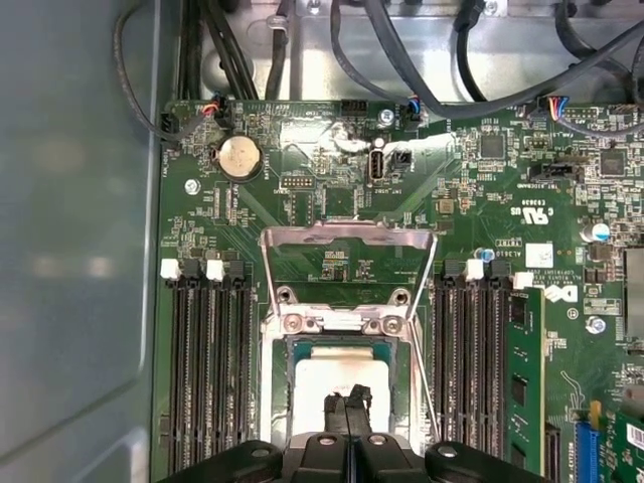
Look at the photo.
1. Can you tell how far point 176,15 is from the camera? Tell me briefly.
About 213 millimetres from the camera.
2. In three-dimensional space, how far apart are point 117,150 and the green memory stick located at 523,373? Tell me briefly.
Just about 195 millimetres.
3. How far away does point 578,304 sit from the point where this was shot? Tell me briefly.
191 millimetres or so.
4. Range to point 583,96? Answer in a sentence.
The depth is 207 millimetres.
